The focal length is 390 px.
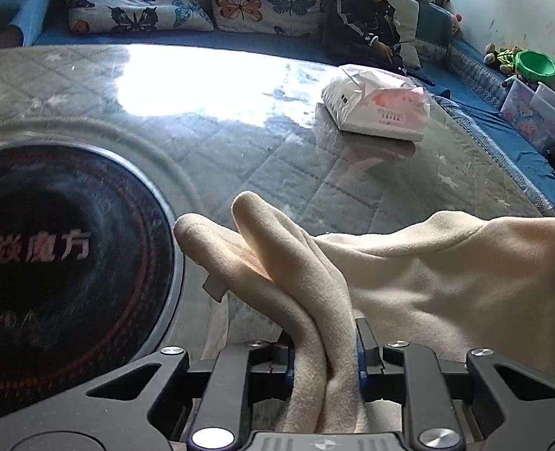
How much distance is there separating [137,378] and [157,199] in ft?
0.694

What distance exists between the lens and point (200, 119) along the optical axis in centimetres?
36.9

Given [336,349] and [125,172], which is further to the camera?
[125,172]

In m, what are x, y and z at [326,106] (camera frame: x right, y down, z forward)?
(0.058, -0.148, 0.464)

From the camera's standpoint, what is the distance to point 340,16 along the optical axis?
1581 millimetres

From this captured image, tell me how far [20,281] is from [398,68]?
1.709m

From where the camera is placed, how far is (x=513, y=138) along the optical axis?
1610 mm

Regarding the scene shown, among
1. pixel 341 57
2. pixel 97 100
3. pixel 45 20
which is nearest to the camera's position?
pixel 97 100

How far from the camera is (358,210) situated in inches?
13.11

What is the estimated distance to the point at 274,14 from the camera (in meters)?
1.591

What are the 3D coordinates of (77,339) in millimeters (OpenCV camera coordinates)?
(-114, 62, 190)

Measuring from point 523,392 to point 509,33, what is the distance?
2.581 m

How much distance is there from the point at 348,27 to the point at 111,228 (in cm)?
164.1

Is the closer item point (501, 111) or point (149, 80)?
point (149, 80)

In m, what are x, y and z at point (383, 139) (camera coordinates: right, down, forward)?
(0.126, -0.104, 0.448)

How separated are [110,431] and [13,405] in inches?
5.95

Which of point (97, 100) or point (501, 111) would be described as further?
point (501, 111)

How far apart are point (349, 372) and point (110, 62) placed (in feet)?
1.438

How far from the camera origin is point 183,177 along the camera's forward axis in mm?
304

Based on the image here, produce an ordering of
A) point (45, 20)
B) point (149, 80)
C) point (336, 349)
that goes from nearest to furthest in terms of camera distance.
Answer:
1. point (336, 349)
2. point (149, 80)
3. point (45, 20)

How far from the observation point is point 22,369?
0.166m

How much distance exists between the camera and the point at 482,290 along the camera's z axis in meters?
0.196

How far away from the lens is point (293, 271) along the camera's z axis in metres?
0.133
